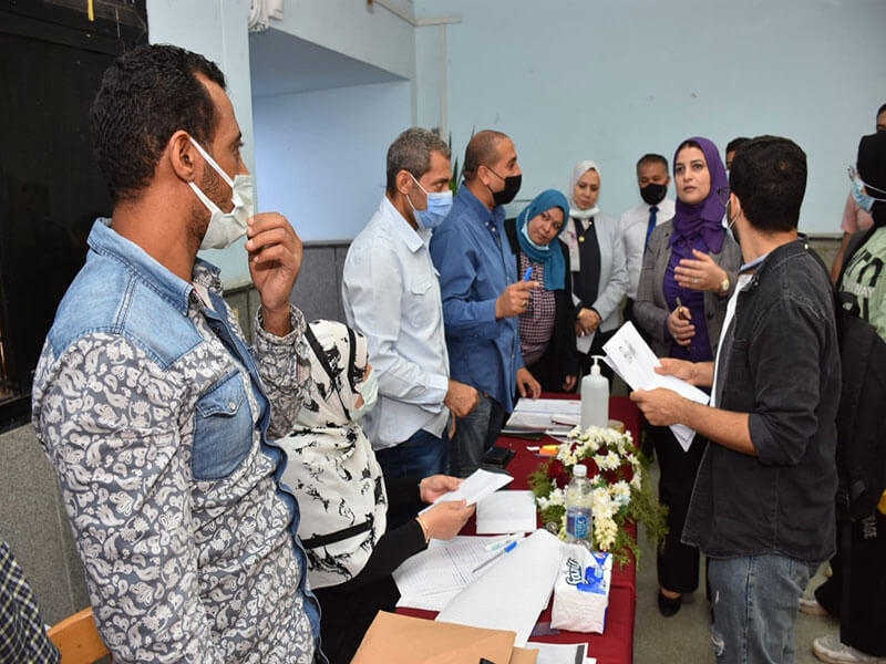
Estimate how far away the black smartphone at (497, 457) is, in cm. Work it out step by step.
Edges: (484, 457), (513, 457)
Physical size across the view ≈ 9.4 cm
Size in the image = 513 - 484 = 29 px
Focal length ≈ 630 px
Depth = focal length × physical size / size in the image = 630 × 9.4 / 29 = 204.2 cm
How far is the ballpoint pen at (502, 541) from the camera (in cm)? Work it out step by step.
Edges: (489, 544), (524, 538)
Physical size across the view ≈ 8.9 cm
Size in the image = √((524 - 489)² + (544 - 538)²) = 36 px
Depth = focal length × physical size / size in the image = 630 × 8.9 / 36 = 155.8 cm
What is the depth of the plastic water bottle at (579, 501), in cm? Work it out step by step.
Edges: (579, 464), (579, 544)
Physical size across the view ≈ 19.0 cm
Size in the image = 544 - 464 = 80 px
Depth = focal length × physical size / size in the image = 630 × 19.0 / 80 = 149.6 cm
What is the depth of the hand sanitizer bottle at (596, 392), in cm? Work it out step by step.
Edges: (595, 356), (595, 426)
Physical size across the view ≈ 23.5 cm
Size in the image = 426 - 356 = 70 px
Depth = focal length × physical size / size in the image = 630 × 23.5 / 70 = 211.5 cm
